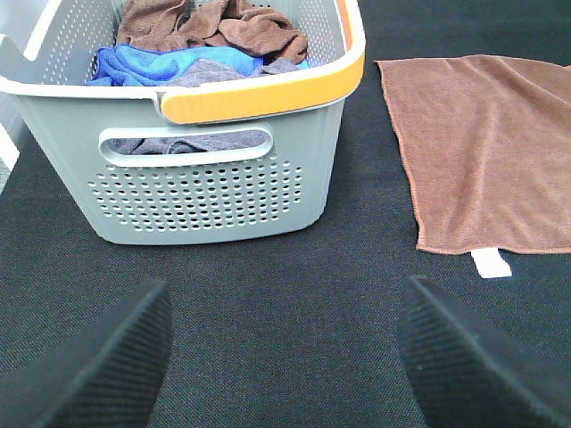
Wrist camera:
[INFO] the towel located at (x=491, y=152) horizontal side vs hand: right
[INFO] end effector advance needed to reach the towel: 36.9 centimetres
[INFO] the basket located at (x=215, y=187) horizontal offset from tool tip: left by 5.0 centimetres
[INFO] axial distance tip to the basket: 22.4 centimetres
